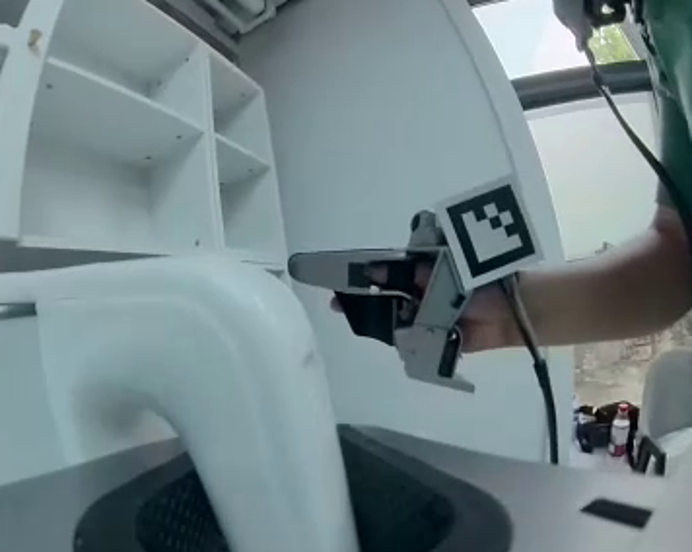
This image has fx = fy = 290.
Give me the direct distance from the surface at <360, 345> to the surface at <98, 170>. In cm, please.
101.2 centimeters.
How far does the surface at <360, 345> lie from the point of view of this shot? In cm, please.
109.8 centimeters.
The surface at <494, 214> and the surface at <98, 170>: which of them is farther from the lens?
The surface at <98, 170>.
Which is the closer of the two, the surface at <113, 183> or the surface at <467, 127>?
The surface at <113, 183>.
What is the Euclidean distance between the surface at <494, 214> and the surface at <467, 127>? In cm, please.
101.7 centimeters.
Can you tell how far the surface at <354, 47> is from the camera? In cm, please.
115.3 centimeters.
